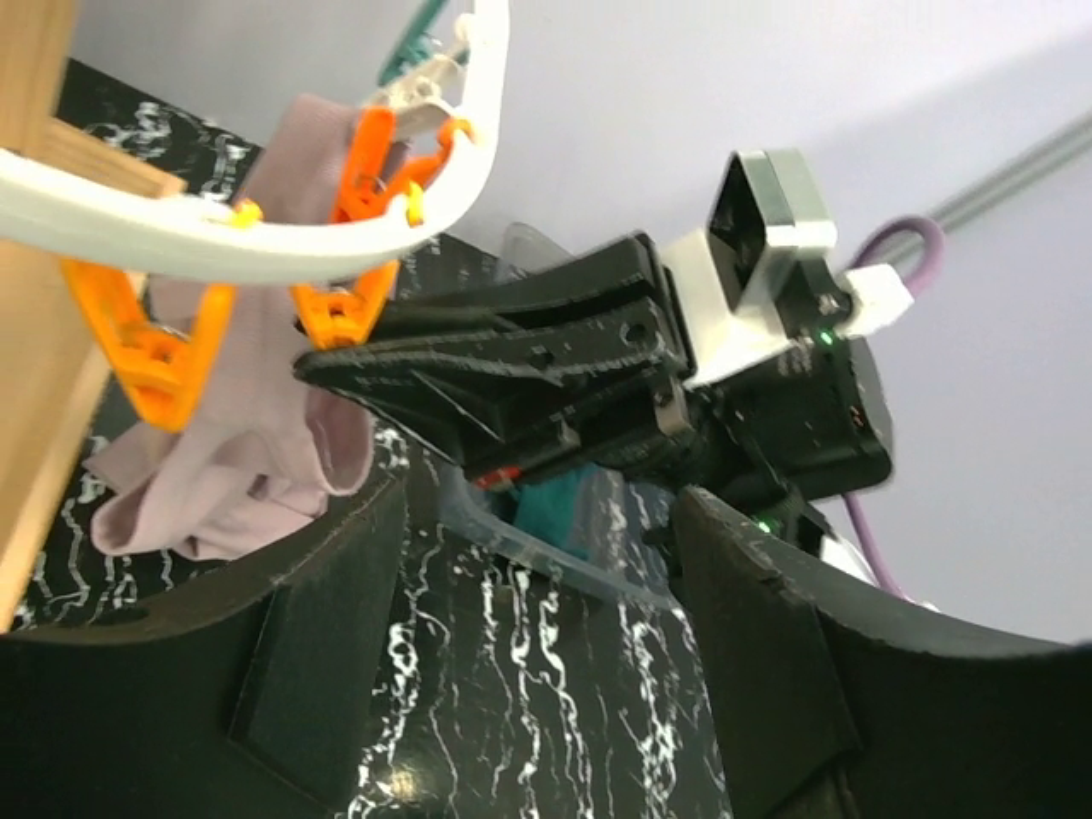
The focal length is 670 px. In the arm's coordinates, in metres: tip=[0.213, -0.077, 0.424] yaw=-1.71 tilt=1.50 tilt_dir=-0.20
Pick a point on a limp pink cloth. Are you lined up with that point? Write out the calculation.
Limp pink cloth: at (270, 444)
Where the gripper would land if lowered straight down: (115, 736)
Gap right in the image ≈ -0.016 m (measured parallel to the ground, though from here the point appears right of the landing spot)
Gap up in the image ≈ 0.096 m
Image right, in the arm's axes = (cos(yaw), sin(yaw)) = (cos(-1.71), sin(-1.71)) = (-0.139, -0.990)
Image up, in the arm's axes = (-sin(yaw), cos(yaw)) = (0.990, -0.139)
Move = gap right × image right + gap up × image up = -0.016 × (-0.139, -0.990) + 0.096 × (0.990, -0.139) = (0.097, 0.002) m
Goal = tip + move = (0.213, -0.077) + (0.097, 0.002) = (0.310, -0.075) m
Distance to move = √(0.097² + 0.002²) = 0.097 m
Lined up (within 0.02 m)? 0.097 ≥ 0.02, so no
